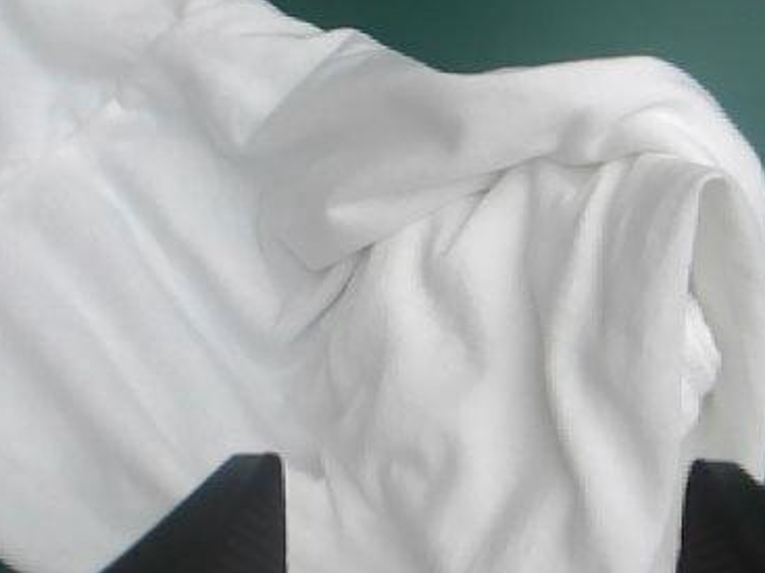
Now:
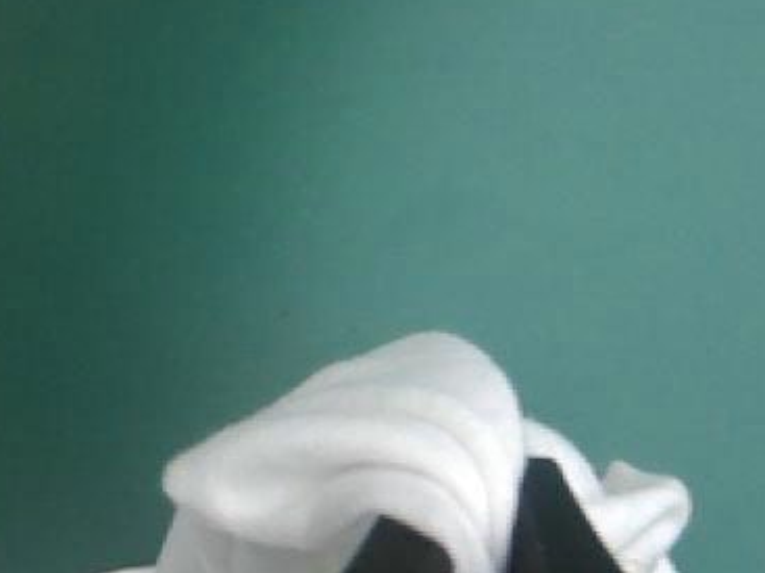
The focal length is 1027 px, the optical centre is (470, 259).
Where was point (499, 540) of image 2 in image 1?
moved
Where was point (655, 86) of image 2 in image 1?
out of view
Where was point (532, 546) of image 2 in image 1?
on the gripper
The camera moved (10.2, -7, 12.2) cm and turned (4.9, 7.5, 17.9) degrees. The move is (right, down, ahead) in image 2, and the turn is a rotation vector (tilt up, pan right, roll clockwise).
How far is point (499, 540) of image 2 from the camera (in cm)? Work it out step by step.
Same point in image 1: it moved, so can't triangulate
Estimated depth ~ 10.1 cm
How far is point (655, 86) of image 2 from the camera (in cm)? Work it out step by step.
Same point in image 1: out of view, so can't triangulate
Estimated depth ~ 24.9 cm
